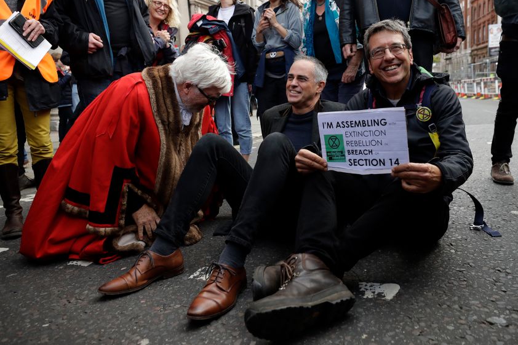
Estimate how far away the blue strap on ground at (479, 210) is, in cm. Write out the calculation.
Edge pixels: (459, 187), (492, 237)
Real size: about 33.8 cm
Size in the image = sqrt((492 - 459)^2 + (237 - 187)^2) = 60 px
Focal length: about 420 px
Distance = focal length * real size / size in the image = 420 * 33.8 / 60 = 236.6 cm
